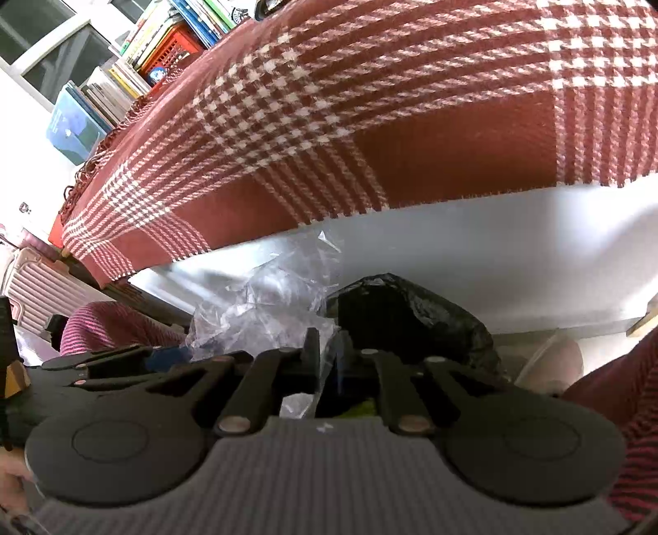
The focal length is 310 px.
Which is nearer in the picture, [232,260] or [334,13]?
[334,13]

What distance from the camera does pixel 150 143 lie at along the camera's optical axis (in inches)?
8.31

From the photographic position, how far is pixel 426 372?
8.0 cm

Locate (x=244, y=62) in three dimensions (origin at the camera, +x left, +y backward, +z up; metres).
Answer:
(0.046, -0.142, 0.114)

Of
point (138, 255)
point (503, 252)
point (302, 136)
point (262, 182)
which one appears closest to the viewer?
point (302, 136)

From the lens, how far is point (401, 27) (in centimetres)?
10.3

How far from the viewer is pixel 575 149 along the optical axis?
12.1 cm

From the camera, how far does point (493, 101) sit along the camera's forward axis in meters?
0.119

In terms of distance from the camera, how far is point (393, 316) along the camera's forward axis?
318 millimetres

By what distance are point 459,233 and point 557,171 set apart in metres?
0.165

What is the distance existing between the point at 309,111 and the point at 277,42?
45mm

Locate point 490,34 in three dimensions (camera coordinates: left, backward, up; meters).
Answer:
(-0.071, -0.091, 0.100)

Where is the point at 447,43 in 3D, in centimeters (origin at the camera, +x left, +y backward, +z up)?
(-5.4, -10.3, 9.8)

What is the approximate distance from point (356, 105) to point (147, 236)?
0.309 m

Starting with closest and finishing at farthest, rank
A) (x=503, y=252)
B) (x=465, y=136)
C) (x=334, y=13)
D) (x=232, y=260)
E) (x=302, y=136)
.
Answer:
(x=334, y=13)
(x=465, y=136)
(x=302, y=136)
(x=503, y=252)
(x=232, y=260)

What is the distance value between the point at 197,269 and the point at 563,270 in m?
0.616

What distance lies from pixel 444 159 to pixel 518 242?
19.2 centimetres

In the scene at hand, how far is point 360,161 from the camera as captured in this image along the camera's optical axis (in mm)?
182

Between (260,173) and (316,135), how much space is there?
0.060m

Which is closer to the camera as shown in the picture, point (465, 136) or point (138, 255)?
point (465, 136)

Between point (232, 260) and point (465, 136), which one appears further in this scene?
point (232, 260)

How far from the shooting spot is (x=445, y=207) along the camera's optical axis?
275 mm

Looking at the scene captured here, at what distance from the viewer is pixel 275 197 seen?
0.232 m
